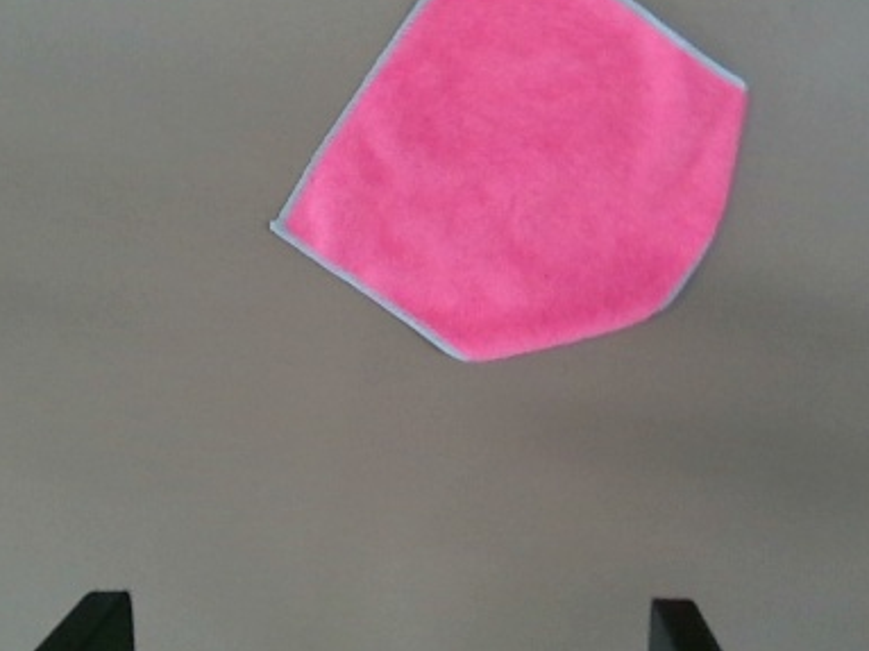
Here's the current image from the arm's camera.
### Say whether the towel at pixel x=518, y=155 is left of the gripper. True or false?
False.

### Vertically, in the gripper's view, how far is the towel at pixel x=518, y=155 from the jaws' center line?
Up: 0.102 m.

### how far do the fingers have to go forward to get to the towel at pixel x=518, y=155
0.395 m.

